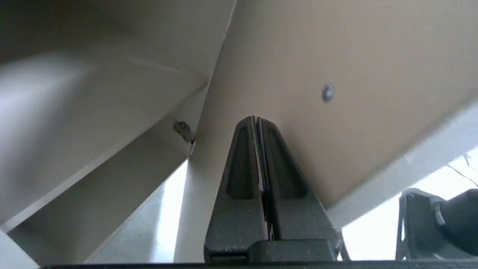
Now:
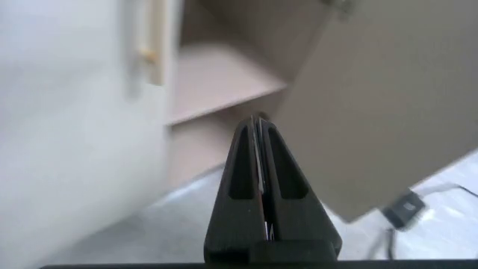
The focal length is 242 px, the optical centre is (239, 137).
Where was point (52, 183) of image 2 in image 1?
out of view
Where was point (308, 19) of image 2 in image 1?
out of view
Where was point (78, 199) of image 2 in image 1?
out of view
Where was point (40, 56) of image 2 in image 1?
out of view
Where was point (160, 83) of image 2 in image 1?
out of view
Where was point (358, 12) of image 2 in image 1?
out of view
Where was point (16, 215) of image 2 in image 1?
out of view
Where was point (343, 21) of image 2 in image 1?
out of view
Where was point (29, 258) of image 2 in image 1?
out of view
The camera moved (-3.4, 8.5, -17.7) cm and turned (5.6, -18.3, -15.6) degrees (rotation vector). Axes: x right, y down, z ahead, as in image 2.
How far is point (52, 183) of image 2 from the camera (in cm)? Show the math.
In image 1: out of view, so can't triangulate
Depth by eye ≈ 35.6 cm
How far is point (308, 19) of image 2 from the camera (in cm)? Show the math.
In image 1: out of view, so can't triangulate
Depth by eye ≈ 58.6 cm
